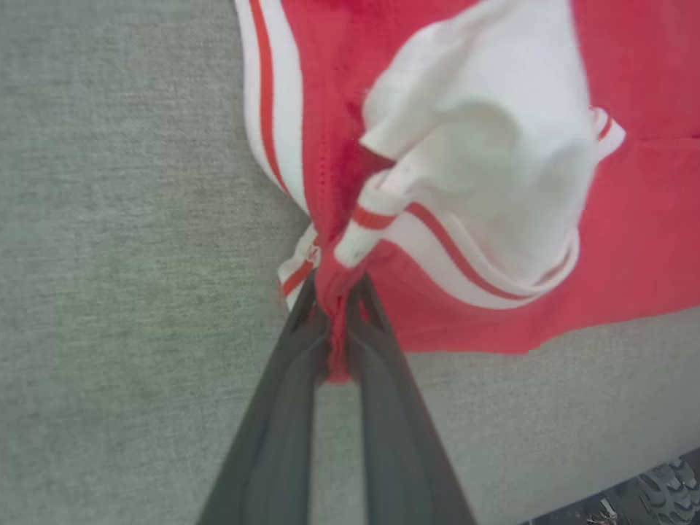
Can you tell how far the surface at (234, 251) is from the camera?
A: 78 millimetres B: 174 millimetres C: 117 millimetres
C

how far away is the surface at (218, 23) from the camera in this shot
A: 177 millimetres B: 114 millimetres
B

Find the depth of the surface at (228, 154).
A: 234 millimetres B: 963 millimetres C: 475 millimetres D: 115 millimetres
D

What's the range from the camera to the surface at (192, 228)?
A: 159 millimetres B: 81 millimetres C: 113 millimetres
C

Give me the direct distance from the surface at (228, 154) to the surface at (152, 504).
A: 67 millimetres B: 118 millimetres
B

